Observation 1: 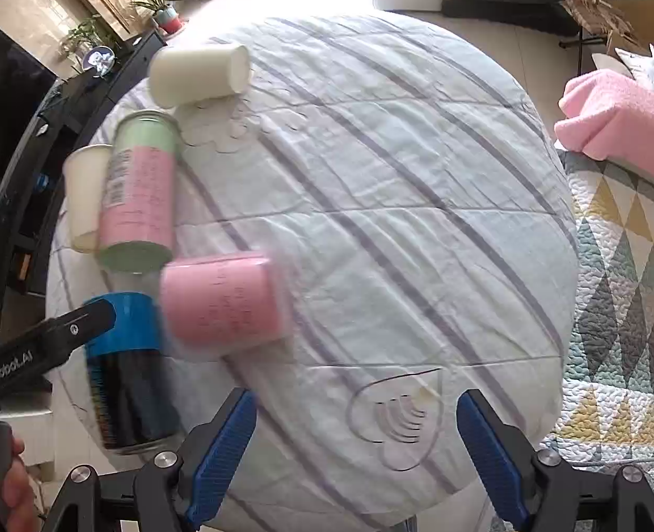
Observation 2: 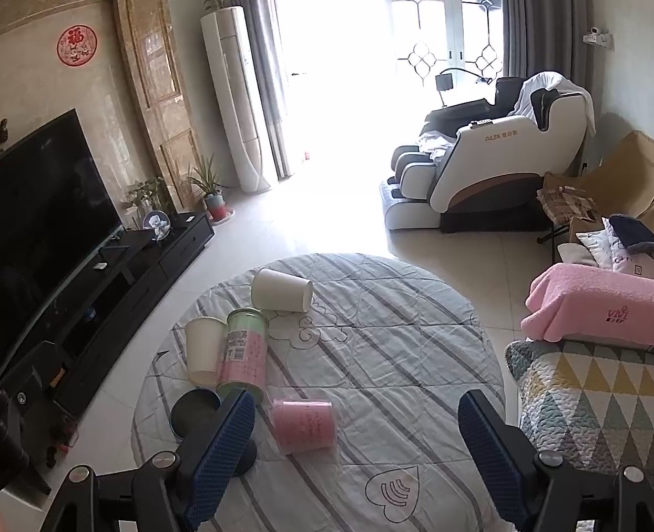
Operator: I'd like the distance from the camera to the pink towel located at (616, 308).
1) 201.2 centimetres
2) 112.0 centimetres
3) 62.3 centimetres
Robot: 3)
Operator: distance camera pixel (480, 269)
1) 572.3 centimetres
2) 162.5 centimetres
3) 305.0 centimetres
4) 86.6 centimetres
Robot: 2)
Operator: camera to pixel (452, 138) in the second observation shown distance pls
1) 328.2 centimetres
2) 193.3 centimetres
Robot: 2)
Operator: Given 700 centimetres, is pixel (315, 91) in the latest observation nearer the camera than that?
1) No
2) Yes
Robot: 2)
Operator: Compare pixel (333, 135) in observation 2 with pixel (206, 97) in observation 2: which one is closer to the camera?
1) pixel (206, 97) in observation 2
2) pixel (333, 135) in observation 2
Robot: 1)
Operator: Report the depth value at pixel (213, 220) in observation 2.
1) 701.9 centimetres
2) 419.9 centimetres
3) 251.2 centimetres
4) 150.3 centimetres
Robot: 3)
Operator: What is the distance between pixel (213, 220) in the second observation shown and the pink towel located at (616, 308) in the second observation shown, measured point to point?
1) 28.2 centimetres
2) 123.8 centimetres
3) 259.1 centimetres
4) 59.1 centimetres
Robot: 3)
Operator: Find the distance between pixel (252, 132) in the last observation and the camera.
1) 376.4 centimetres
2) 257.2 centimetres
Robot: 2)
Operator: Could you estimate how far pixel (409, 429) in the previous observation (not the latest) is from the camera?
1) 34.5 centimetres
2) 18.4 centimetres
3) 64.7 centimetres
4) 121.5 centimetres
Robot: 2)
